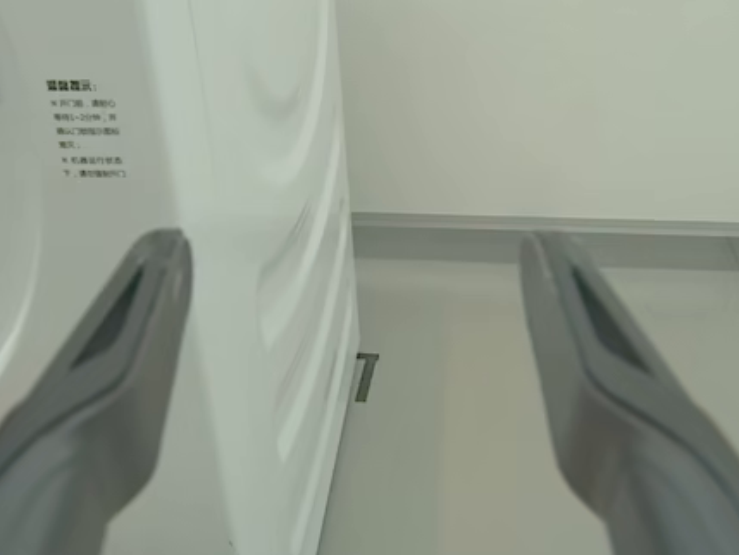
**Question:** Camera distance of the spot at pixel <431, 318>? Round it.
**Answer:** The spot at pixel <431, 318> sits about 96 centimetres away.

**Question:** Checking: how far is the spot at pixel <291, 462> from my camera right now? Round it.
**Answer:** Somewhere near 57 centimetres.

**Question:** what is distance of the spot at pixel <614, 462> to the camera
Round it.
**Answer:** Depth: 9 centimetres.

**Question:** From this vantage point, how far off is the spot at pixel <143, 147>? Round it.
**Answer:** I'd estimate 34 centimetres.

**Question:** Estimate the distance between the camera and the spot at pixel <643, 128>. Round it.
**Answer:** 92 centimetres.

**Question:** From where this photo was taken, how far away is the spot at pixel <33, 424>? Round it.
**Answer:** It's about 8 centimetres away.

